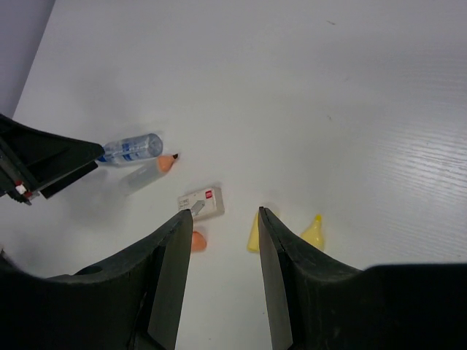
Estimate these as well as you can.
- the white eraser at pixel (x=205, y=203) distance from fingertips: 17 centimeters
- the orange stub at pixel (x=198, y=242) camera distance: 31 centimeters
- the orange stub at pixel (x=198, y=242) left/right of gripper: Left
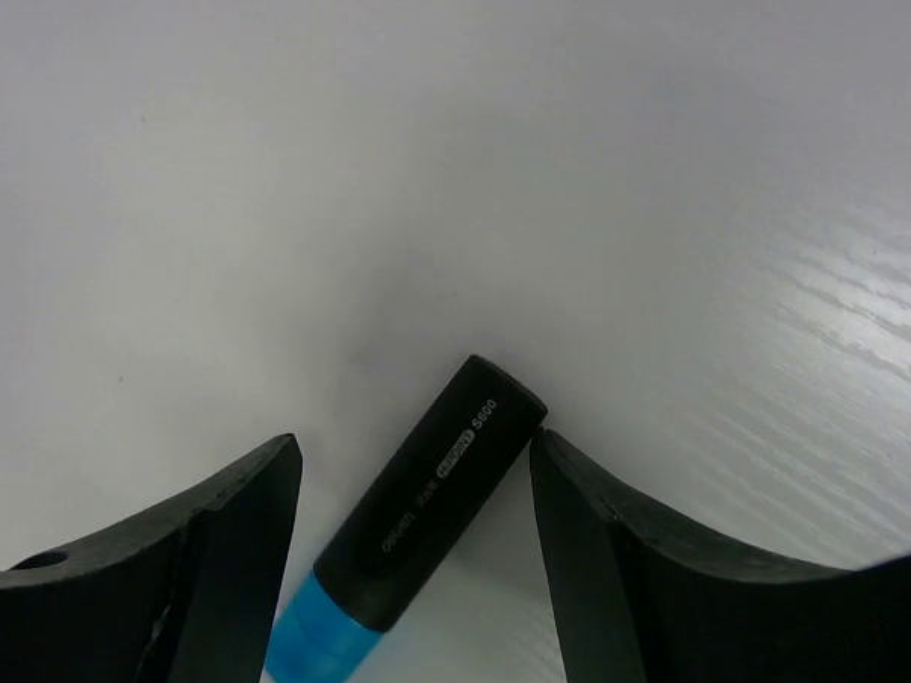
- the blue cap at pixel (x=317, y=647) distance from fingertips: 6 centimeters
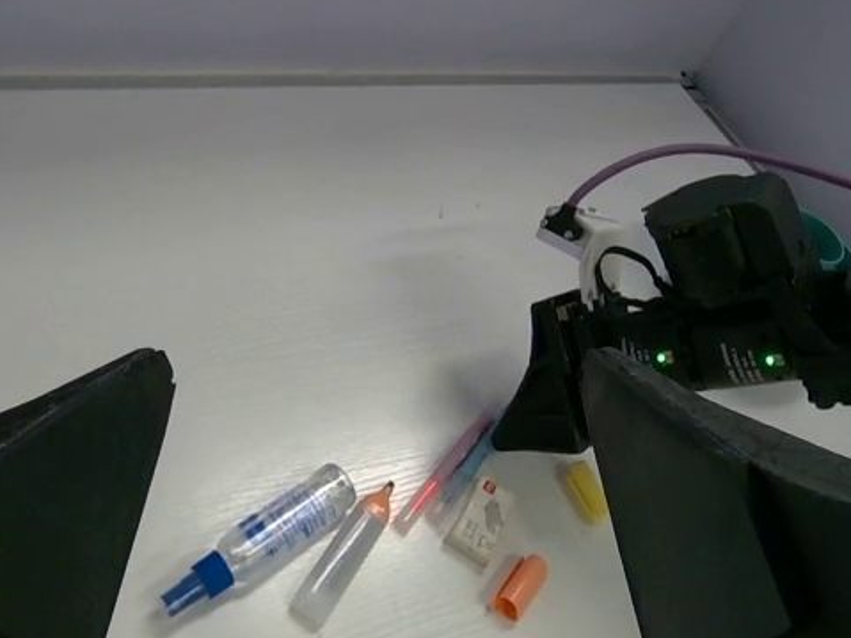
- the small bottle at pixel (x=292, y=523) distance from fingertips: 31 centimeters
